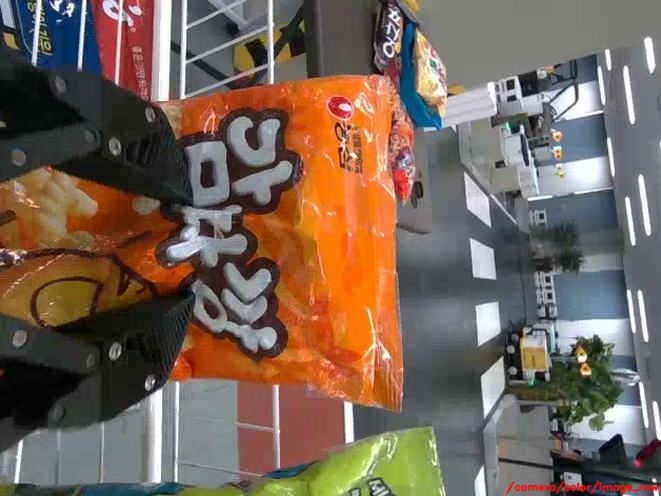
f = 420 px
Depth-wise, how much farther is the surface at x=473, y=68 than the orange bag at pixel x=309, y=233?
1.629 metres

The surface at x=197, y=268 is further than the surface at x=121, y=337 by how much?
0.039 metres

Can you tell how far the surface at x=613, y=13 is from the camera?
1.460 metres

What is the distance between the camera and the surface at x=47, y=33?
0.271 metres

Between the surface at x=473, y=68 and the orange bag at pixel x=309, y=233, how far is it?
1.913 metres

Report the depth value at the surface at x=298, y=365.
0.177 metres

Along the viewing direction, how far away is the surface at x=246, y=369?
0.179 metres

